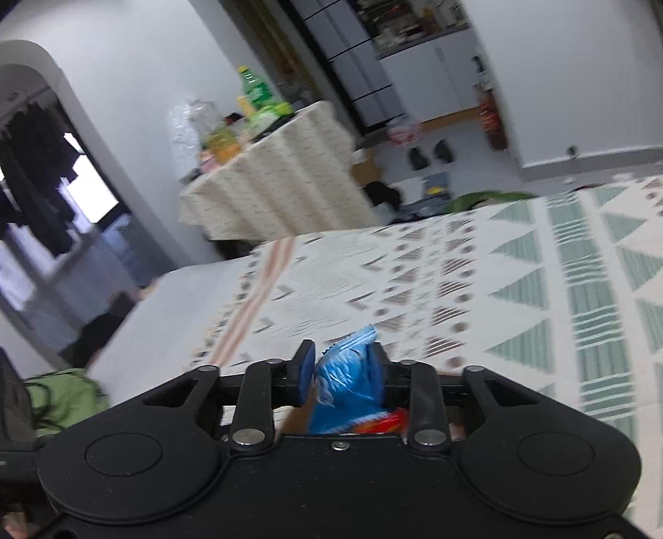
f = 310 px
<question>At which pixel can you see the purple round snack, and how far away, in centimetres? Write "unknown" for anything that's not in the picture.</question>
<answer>unknown</answer>
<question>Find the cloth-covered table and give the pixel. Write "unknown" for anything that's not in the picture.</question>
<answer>column 281, row 178</answer>
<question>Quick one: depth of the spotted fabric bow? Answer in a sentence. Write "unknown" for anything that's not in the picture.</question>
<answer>unknown</answer>
